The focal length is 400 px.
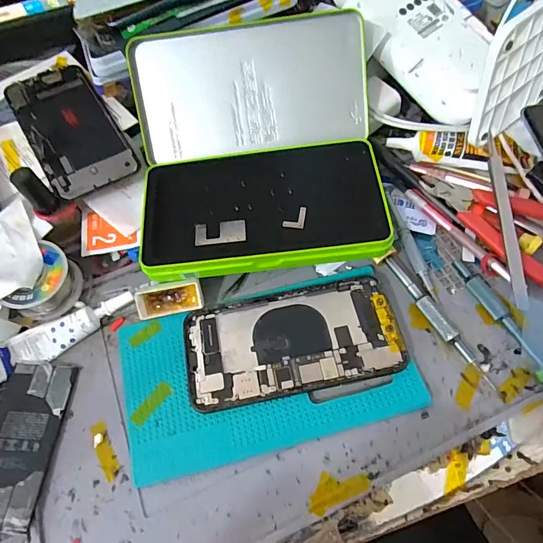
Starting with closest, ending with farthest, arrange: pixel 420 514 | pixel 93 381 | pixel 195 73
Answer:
pixel 420 514, pixel 93 381, pixel 195 73

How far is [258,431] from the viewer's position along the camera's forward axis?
0.263 meters

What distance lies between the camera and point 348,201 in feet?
1.017

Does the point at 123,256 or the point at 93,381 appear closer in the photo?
the point at 93,381

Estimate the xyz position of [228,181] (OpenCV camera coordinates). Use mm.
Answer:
(-35, -75, 332)

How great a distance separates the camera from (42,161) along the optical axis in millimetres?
335

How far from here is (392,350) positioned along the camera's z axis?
0.896ft

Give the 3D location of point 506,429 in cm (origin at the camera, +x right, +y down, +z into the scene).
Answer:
(15.2, 10.2, 25.7)

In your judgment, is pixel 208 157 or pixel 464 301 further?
pixel 208 157

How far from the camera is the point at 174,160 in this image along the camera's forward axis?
0.348 metres

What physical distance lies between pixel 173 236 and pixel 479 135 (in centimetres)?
25.9

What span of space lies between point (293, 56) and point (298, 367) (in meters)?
0.249

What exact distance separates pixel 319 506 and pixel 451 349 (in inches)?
5.36

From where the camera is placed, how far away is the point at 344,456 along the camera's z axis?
254mm

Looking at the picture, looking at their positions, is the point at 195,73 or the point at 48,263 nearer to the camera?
the point at 48,263

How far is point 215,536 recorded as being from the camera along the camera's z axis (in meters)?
0.237

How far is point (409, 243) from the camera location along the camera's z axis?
1.033 ft

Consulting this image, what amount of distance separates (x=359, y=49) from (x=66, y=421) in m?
0.357

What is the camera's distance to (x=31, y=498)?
0.247m

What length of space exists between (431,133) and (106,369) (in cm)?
32.3

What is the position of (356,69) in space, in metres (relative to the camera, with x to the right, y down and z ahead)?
(0.070, -0.166, 0.329)

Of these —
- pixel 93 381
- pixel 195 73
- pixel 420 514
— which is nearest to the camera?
pixel 420 514

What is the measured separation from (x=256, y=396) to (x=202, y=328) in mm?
63
